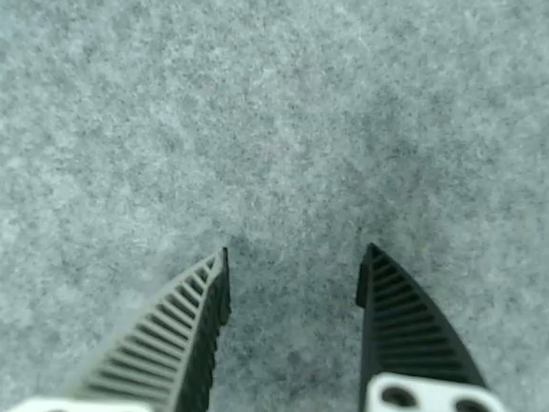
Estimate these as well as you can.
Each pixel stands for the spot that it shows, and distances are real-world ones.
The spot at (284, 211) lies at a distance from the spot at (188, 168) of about 1.1 in.
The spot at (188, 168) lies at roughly 4.5 in from the camera.
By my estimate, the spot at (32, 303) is 4.3 in from the camera.
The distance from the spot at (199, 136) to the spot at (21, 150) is 1.7 in.
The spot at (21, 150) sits 4.2 in from the camera.
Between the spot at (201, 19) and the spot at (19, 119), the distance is 2.1 in.
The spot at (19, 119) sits 4.2 in from the camera.
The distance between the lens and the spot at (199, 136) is 4.5 in.
